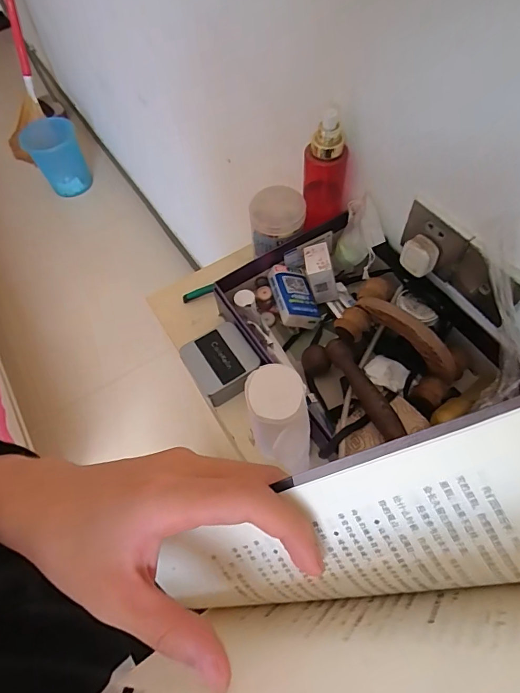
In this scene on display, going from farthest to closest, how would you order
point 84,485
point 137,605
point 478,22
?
point 478,22 > point 84,485 > point 137,605

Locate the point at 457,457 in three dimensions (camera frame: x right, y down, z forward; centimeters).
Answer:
(7.8, 4.4, 16.4)

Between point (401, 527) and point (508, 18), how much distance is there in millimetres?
521

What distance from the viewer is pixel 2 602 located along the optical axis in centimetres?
24.1

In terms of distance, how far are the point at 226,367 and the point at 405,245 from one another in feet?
0.919

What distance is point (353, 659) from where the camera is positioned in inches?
6.84

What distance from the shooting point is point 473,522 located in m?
0.170

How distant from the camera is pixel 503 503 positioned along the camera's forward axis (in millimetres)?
164

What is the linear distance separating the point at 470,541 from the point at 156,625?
0.449 feet

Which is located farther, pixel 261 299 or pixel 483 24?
pixel 261 299

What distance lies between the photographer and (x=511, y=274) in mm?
438

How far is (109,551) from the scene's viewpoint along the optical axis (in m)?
0.183

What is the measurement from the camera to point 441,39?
45.5cm

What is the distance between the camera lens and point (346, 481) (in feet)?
0.597

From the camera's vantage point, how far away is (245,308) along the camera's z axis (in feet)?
1.897

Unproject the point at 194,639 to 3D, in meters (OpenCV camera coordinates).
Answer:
(-0.027, 0.121, 0.171)

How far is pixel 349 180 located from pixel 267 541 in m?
0.551

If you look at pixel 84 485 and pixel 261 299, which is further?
pixel 261 299

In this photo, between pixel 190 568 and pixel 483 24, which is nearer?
pixel 190 568

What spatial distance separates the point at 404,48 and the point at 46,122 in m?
2.239

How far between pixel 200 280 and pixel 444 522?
0.560 m

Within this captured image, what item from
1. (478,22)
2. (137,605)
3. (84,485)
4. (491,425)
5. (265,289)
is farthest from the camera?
(265,289)

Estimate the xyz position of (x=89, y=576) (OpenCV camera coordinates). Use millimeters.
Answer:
(-76, 102, 184)
